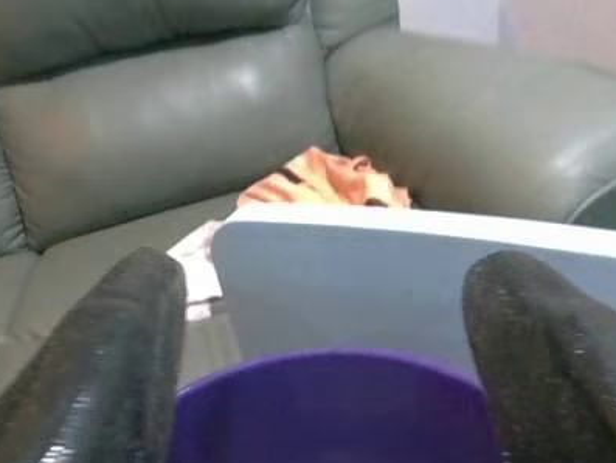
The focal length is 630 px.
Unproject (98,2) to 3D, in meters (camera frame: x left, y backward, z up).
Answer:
(0.300, -0.896, 0.328)

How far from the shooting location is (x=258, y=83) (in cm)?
96.2

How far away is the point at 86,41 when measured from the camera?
0.92m

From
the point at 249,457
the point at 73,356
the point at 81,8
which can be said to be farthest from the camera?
the point at 81,8

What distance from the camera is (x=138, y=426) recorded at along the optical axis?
0.07 meters

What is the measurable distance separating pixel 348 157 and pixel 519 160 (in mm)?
347

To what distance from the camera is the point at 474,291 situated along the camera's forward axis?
99 mm

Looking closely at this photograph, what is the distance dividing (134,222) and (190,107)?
190 mm

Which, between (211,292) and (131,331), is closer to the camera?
(131,331)

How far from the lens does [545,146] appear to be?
0.66 m

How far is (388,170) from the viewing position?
0.88m

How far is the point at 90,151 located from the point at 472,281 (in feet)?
2.90

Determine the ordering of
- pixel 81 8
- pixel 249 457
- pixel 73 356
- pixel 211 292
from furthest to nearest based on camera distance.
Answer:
pixel 81 8 > pixel 211 292 > pixel 249 457 > pixel 73 356

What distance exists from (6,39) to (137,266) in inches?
37.23

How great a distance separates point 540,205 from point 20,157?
724 mm

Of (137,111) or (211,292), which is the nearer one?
(211,292)

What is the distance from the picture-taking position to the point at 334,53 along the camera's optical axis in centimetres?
102.7

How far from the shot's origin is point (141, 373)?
2.78 inches

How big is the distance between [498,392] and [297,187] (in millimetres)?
772

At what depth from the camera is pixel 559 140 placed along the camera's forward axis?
2.153ft

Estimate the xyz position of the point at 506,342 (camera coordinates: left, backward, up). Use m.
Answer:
(-0.026, -0.084, -0.015)

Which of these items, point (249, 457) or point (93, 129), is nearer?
point (249, 457)

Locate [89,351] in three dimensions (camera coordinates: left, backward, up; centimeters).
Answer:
(2.4, -6.7, -1.3)
